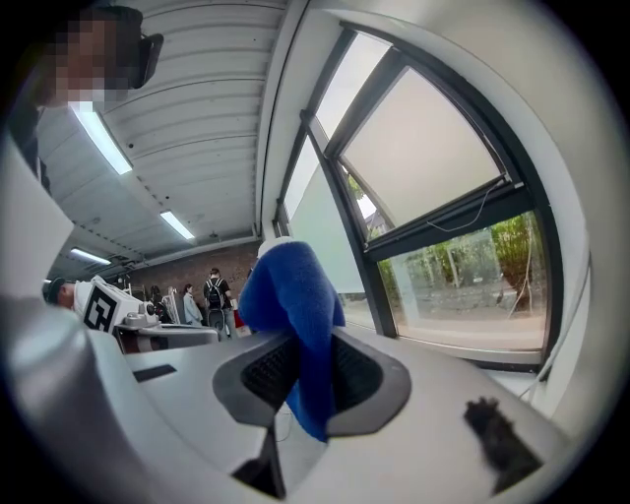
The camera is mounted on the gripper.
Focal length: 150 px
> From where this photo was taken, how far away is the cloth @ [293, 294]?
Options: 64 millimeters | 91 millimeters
91 millimeters
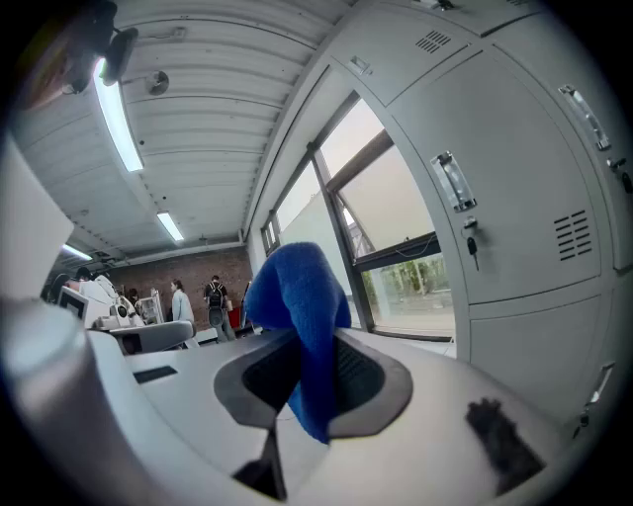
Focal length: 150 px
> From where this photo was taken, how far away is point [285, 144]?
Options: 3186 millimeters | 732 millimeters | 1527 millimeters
1527 millimeters
